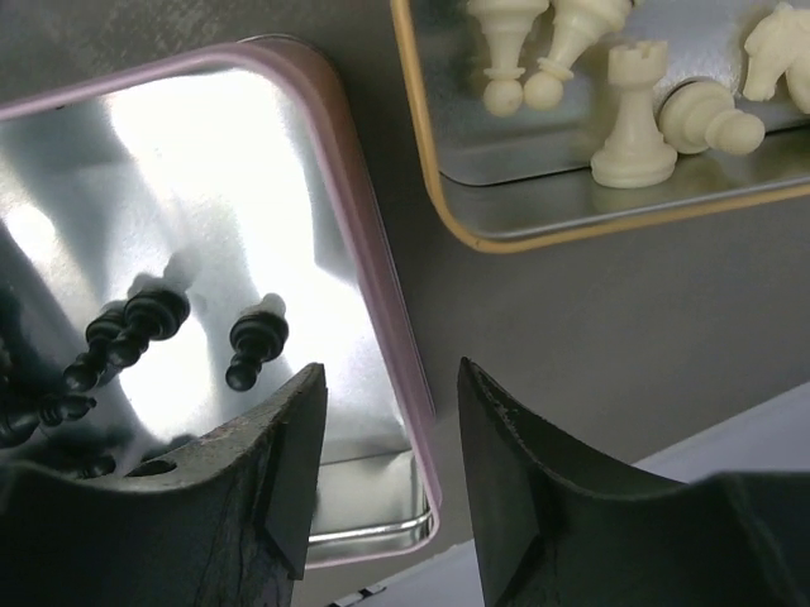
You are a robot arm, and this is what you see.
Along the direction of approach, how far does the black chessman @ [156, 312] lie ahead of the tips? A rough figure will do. 0.04 m
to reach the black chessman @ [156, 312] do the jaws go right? no
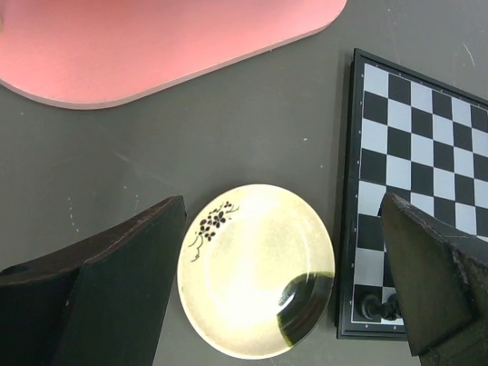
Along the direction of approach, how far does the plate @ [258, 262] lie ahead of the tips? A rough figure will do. 0.06 m
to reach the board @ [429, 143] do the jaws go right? yes
